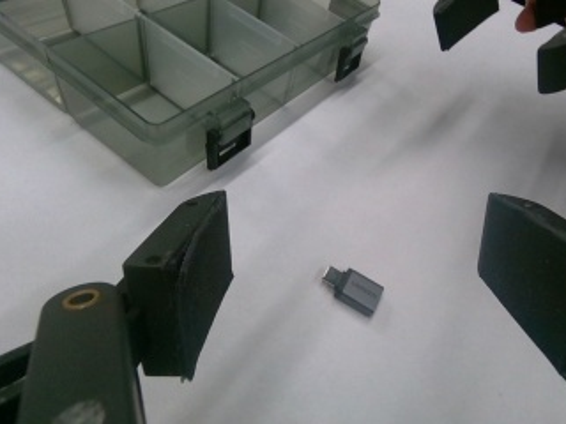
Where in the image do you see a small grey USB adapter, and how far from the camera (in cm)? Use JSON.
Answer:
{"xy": [354, 290], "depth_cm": 16.3}

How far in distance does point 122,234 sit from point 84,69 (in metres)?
0.08

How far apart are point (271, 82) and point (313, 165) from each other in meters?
0.05

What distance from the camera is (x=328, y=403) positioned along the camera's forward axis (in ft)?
0.47

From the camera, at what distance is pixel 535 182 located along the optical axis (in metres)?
0.24

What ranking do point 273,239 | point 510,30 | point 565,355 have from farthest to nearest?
point 510,30 > point 273,239 > point 565,355

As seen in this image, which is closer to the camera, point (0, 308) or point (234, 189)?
point (0, 308)

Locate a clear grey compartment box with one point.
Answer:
(163, 80)

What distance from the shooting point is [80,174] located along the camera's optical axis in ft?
0.60

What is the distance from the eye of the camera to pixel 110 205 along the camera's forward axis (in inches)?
6.89

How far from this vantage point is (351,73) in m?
0.27

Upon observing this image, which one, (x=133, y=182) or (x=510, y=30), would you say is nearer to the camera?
(x=133, y=182)

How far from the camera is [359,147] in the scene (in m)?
0.23

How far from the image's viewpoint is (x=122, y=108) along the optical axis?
0.504ft

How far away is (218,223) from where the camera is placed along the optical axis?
0.09 m

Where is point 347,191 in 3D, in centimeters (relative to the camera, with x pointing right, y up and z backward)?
(3.5, 1.1, -20.5)

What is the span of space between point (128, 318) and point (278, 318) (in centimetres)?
9.7

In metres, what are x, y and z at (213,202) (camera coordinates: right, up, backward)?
(-0.017, 0.002, -0.095)

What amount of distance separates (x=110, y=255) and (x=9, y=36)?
107mm
